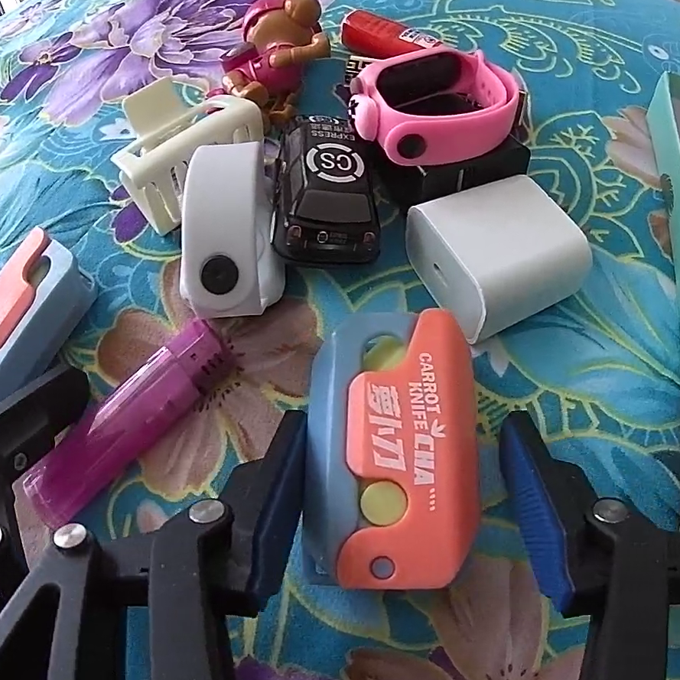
Would `dist(the black toy car) > dist(the red tube)` evaluate to true, with dist measured from the camera?
Answer: no
Rebuilding this photo as paper cutout layers, should the red tube be placed behind the purple lighter?
Answer: yes
If a curtain were drawn across the photo starting from the left edge, would the white charger cube near (497, 252) be hidden before the centre is?
Answer: no
In a Ken Burns effect going from the white charger cube near (497, 252) to the black toy car, does the view drift right or left?
Answer: left
If the purple lighter and the black toy car were both pushed leftward across the camera's view, which of the purple lighter or the black toy car would be in the lead?
Answer: the purple lighter
Which way should I slide the crop box to centre the purple lighter, left or right?
Answer: left
